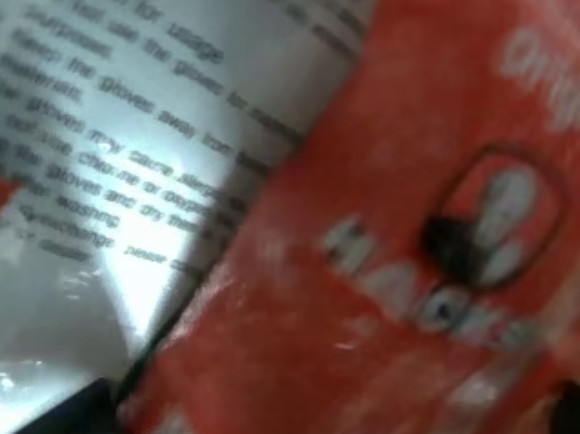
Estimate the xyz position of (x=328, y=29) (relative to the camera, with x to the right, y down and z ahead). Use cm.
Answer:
(0.5, -2.6, 8.2)

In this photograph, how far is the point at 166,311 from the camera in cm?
9.8

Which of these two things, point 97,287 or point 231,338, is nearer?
point 231,338

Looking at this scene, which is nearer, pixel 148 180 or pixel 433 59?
pixel 433 59

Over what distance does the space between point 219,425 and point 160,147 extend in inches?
1.50

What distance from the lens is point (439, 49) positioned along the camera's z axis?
0.197 ft

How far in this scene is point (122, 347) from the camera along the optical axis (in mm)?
99

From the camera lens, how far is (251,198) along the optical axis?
0.303 ft

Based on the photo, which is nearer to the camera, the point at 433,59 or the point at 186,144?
the point at 433,59

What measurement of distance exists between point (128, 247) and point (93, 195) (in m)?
0.010

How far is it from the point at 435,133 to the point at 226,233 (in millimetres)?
43

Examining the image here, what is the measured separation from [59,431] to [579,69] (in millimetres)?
79

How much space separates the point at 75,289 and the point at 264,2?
0.165 feet

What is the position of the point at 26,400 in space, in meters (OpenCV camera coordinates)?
(-0.042, 0.029, 0.097)

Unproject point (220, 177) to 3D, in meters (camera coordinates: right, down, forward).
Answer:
(-0.010, -0.006, 0.089)

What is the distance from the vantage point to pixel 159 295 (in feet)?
0.314

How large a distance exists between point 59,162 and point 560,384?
78 mm

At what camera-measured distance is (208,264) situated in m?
0.096

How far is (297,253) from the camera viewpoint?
0.216ft

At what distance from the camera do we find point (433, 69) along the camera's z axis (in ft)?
0.198

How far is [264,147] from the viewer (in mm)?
89
